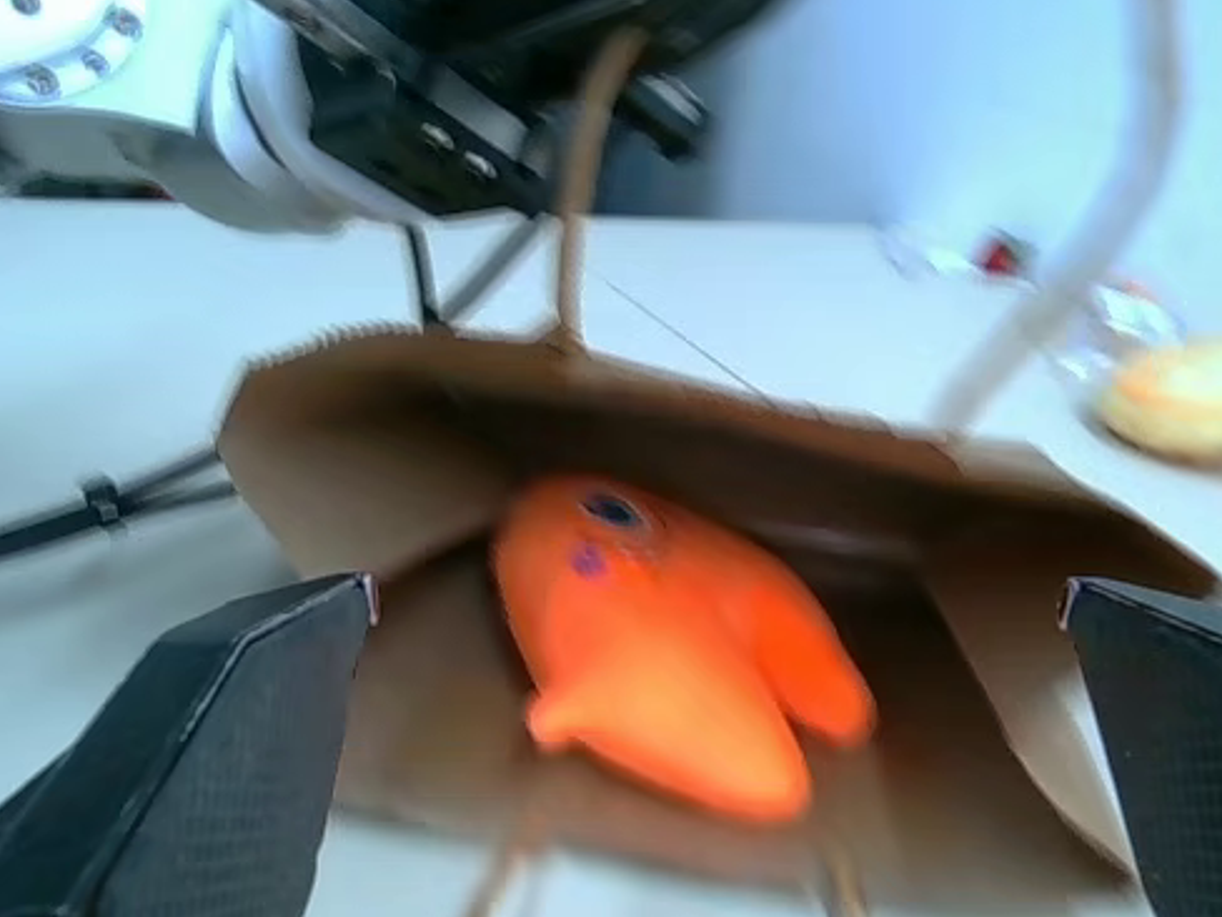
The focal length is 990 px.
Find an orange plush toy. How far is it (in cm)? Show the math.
Position in the image: (674, 642)
Edges: (499, 588), (872, 720)
Apparent span = √((872 − 499)² + (720 − 588)²) = 396 px
True span ≈ 10.5 cm
Depth = focal length × true span / apparent span = 990 × 10.5 / 396 = 26.2 cm
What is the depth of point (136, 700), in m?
0.068
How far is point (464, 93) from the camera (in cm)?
17.1
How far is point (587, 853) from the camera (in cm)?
23.9
